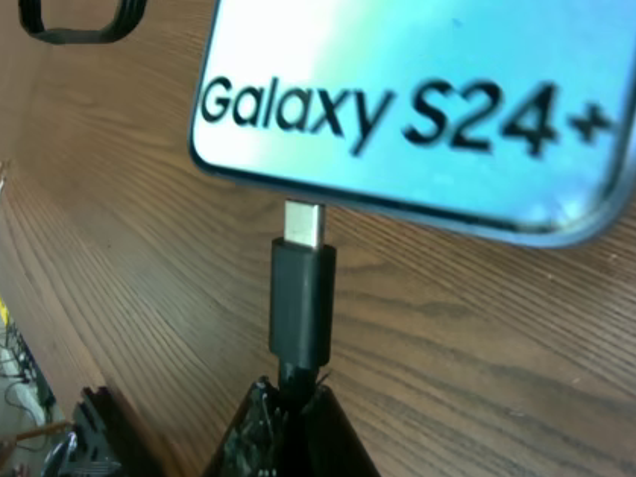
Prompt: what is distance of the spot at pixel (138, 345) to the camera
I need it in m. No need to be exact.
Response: Looks like 0.38 m.

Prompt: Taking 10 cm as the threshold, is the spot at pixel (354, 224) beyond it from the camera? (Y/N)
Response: Y

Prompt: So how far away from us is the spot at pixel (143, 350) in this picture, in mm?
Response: About 380 mm.

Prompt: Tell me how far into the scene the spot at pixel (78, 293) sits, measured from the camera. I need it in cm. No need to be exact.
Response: Approximately 46 cm.

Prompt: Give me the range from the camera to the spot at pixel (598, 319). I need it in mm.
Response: 194 mm from the camera.

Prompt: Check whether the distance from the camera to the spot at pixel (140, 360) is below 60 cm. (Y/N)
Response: Y

